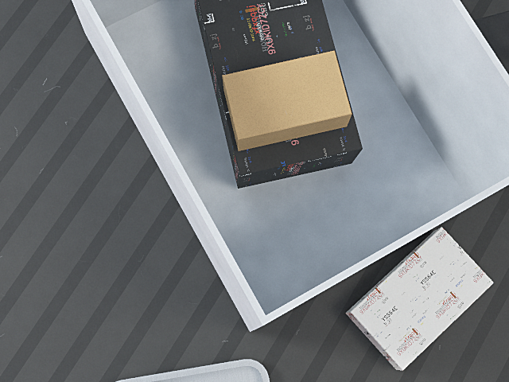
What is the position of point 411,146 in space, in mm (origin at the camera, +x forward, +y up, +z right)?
(868, 52, 184)

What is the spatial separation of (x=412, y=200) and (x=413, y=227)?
31mm

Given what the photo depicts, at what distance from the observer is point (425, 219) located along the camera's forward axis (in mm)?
851

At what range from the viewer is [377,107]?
87.6cm

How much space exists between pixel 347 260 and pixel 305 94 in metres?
0.203

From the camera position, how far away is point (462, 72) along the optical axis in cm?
72.1

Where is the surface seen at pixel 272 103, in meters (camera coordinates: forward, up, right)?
(0.750, 0.088, 0.018)

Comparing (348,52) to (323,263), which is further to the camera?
(348,52)

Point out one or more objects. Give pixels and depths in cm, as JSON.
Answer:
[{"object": "box", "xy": [419, 298], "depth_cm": 80.3}]

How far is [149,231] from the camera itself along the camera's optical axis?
834mm

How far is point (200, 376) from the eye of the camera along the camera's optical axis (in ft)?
2.627

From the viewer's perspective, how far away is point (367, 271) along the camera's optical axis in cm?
83.8

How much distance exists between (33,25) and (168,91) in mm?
180

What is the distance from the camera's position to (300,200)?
848 millimetres

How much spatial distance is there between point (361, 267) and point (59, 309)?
1.201 ft

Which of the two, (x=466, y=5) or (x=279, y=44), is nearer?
(x=279, y=44)

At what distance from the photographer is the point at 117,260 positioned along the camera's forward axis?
82.5 cm
